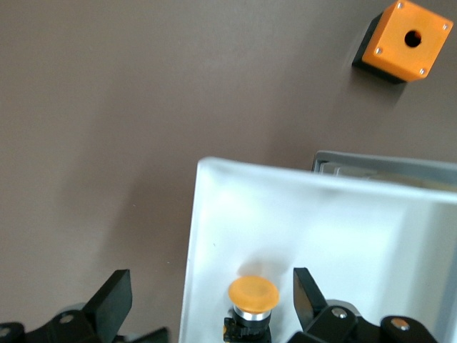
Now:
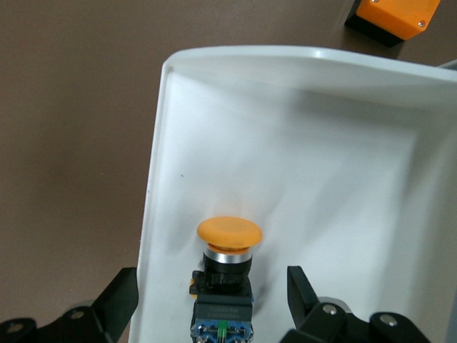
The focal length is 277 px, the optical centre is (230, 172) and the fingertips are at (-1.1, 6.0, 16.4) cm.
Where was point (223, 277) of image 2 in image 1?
[249, 330]
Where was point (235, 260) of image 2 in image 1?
[258, 318]
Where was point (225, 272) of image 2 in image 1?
[250, 327]
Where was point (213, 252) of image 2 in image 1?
[241, 311]
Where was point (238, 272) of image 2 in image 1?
[261, 326]
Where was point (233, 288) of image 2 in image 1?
[257, 336]
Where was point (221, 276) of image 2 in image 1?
[247, 330]
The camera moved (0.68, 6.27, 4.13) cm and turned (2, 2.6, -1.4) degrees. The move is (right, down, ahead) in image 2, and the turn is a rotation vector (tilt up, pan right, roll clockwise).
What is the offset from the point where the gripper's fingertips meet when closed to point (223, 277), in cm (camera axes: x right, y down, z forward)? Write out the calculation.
Same point in image 1: (249, 330)
Lens distortion: small
Corrected for the turn = (249, 330) rotated by (-2, -2.6, 1.4) degrees = (233, 343)
Shift in y = 343 - 277 = 66 px
Pixels from centre = 343 - 172 = 171 px
Depth = (focal length * move down - pixels from centre * move ahead) / shift = (277 * 6.27 - 171 * 4.13) / 66 = (1736.79 - 706.23) / 66 = 1030.56 / 66 = 15.6 cm
Right of the camera = (x - centre x) * depth / focal length = (223 - 230) * 15.6 / 277 = -0.4 cm
Down from the camera = (y - centre y) * depth / focal length = (277 - 172) * 15.6 / 277 = 5.9 cm
From the fingertips = (right, down, depth) - fingertips = (-0.4, 5.9, 15.6) - (-1.1, 6.0, 16.4) = (0.7, -0.1, -0.8) cm
Between the fingers? yes
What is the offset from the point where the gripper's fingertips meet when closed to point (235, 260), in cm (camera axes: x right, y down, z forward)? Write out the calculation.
Same point in image 1: (258, 318)
Lens distortion: small
Corrected for the turn = (258, 318) rotated by (-2, -2.6, 1.4) degrees = (242, 331)
Shift in y = 331 - 260 = 71 px
Pixels from centre = 331 - 172 = 159 px
Depth = (focal length * move down - pixels from centre * move ahead) / shift = (277 * 6.27 - 159 * 4.13) / 71 = (1736.79 - 656.67) / 71 = 1080.12 / 71 = 15.2 cm
Right of the camera = (x - centre x) * depth / focal length = (235 - 230) * 15.2 / 277 = 0.3 cm
Down from the camera = (y - centre y) * depth / focal length = (260 - 172) * 15.2 / 277 = 4.8 cm
From the fingertips = (right, down, depth) - fingertips = (0.3, 4.8, 15.2) - (-1.1, 6.0, 16.4) = (1.4, -1.2, -1.2) cm
Between the fingers? maybe
